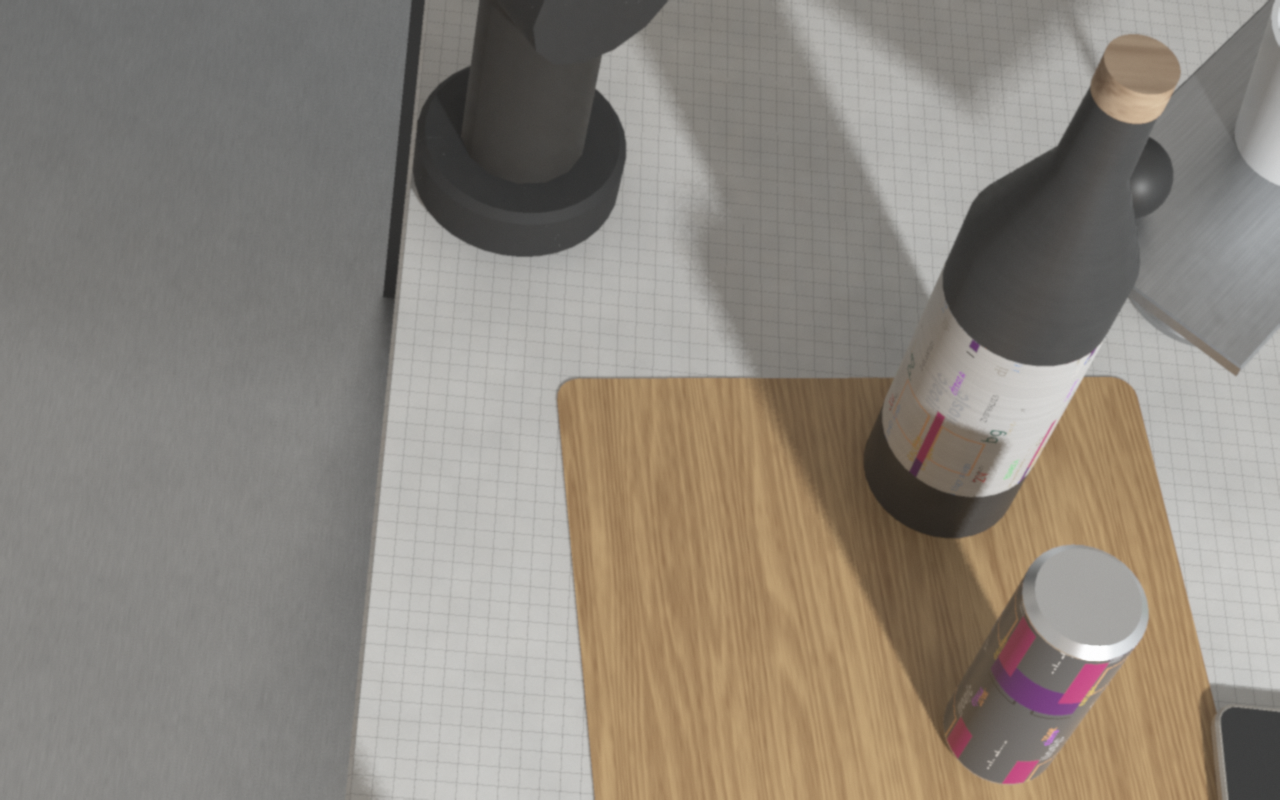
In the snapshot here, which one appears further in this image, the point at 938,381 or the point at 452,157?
the point at 452,157

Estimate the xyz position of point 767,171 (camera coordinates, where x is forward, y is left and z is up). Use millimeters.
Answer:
(1214, -67, 119)

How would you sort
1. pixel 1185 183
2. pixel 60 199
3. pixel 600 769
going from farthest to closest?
pixel 60 199
pixel 1185 183
pixel 600 769

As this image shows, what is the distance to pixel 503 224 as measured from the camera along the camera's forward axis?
3.722ft

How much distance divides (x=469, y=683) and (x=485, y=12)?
0.30m

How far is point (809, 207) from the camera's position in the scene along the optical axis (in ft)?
3.96

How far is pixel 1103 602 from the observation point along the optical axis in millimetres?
944

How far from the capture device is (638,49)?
1247 mm

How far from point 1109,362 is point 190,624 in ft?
3.59

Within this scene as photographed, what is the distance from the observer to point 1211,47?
1311mm

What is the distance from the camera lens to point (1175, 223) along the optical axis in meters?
1.08

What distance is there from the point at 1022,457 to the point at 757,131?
0.27 m

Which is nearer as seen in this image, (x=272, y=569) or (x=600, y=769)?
(x=600, y=769)

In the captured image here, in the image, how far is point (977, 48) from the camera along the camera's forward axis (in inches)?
50.55

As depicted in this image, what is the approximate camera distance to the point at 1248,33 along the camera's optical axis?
1.16m

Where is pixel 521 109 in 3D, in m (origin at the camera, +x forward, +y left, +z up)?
(1.096, 0.056, 0.137)

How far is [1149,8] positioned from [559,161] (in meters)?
0.39

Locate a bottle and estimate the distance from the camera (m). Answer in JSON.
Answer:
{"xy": [1020, 310], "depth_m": 0.955}
